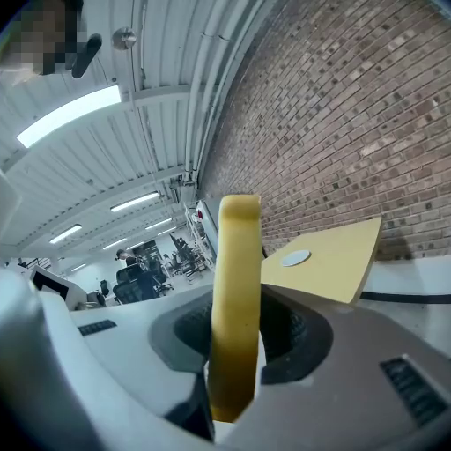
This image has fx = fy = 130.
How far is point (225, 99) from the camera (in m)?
1.38
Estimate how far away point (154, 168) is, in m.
2.66
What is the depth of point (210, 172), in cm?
280.9
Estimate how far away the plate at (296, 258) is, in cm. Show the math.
Real span ≈ 15.2 cm
Edge pixels: (282, 264), (310, 251)
Span in pixels = √((310 − 282)² + (264 − 251)²) = 31 px
Depth = focal length × real span / span in pixels = 130 × 15.2 / 31 = 63.7 cm
